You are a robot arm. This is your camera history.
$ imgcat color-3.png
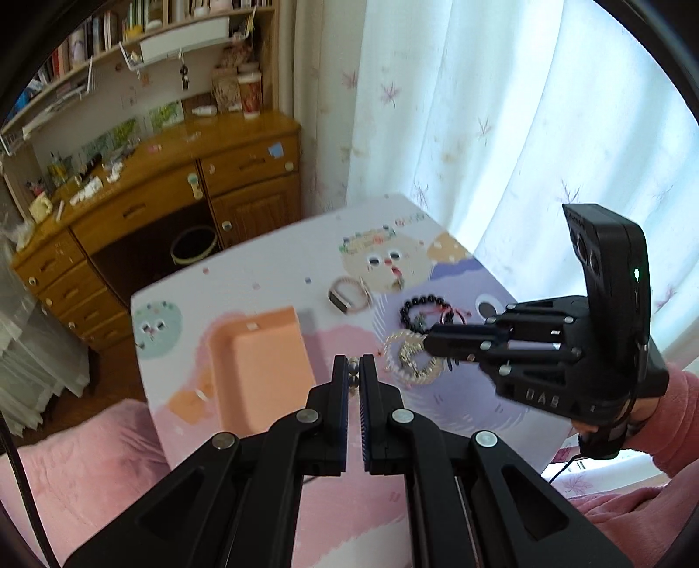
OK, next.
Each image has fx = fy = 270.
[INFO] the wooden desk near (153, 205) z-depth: 643 millimetres
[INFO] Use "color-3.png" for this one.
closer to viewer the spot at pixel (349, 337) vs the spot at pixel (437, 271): The spot at pixel (349, 337)
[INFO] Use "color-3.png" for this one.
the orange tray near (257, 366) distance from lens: 362 millimetres
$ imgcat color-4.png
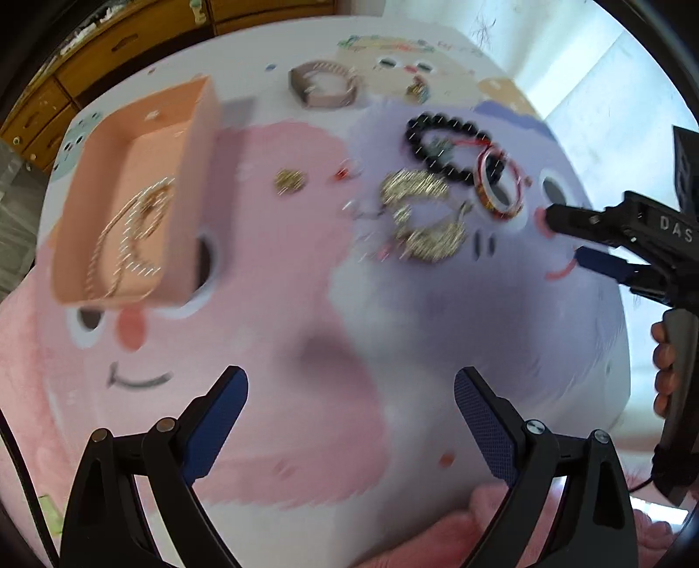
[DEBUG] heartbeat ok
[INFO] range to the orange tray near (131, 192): 164 millimetres
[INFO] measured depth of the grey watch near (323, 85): 199 millimetres
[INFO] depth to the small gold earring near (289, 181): 178 millimetres
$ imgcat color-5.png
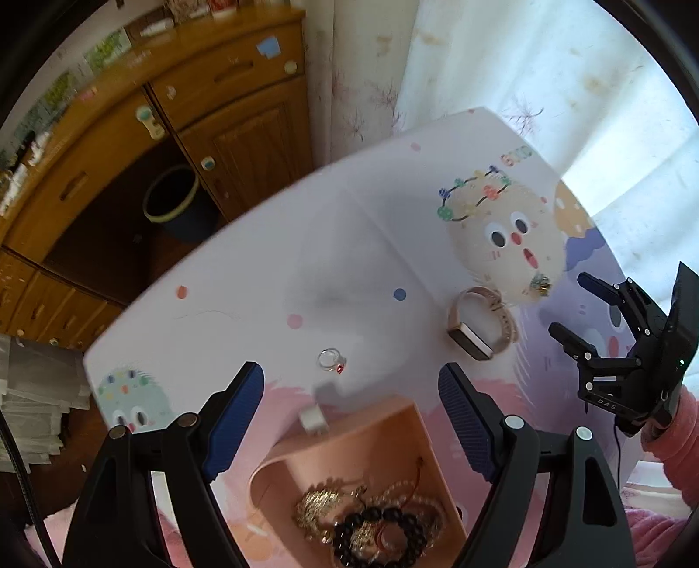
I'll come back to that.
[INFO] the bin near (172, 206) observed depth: 730 millimetres
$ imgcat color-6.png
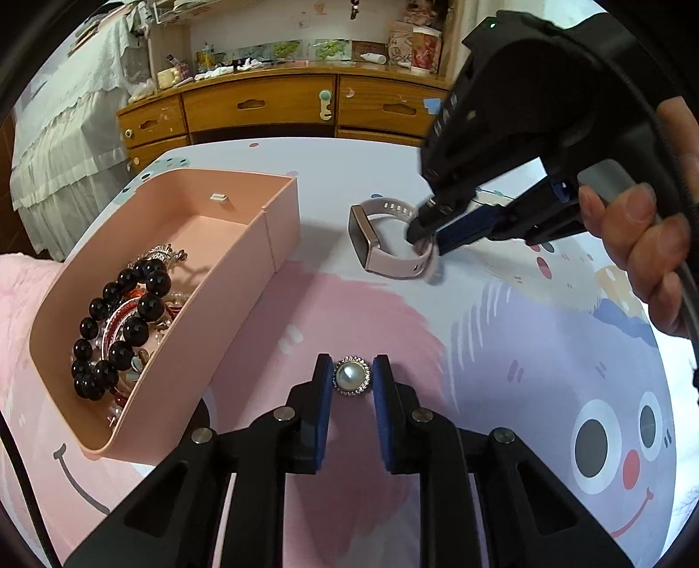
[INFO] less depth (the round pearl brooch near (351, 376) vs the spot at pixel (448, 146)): The spot at pixel (448, 146)
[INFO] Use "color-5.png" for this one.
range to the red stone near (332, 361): 211 millimetres
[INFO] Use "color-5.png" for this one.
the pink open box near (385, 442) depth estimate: 193 millimetres
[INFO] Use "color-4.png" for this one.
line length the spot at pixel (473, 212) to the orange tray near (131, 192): 290 millimetres
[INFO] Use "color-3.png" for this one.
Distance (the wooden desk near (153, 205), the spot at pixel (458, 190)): 851 millimetres
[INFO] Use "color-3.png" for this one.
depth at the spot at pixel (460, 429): 330 millimetres
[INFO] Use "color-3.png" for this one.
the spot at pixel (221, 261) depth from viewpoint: 470 millimetres
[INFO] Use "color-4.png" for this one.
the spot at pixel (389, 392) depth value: 165 millimetres
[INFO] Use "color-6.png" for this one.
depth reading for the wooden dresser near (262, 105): 592 millimetres
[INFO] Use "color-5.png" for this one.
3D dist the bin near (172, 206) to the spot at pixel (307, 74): 595 millimetres
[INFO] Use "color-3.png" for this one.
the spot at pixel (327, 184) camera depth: 782 millimetres
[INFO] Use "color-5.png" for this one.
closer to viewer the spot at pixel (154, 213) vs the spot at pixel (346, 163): The spot at pixel (346, 163)
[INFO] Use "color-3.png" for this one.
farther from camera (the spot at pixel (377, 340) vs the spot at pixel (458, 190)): The spot at pixel (458, 190)
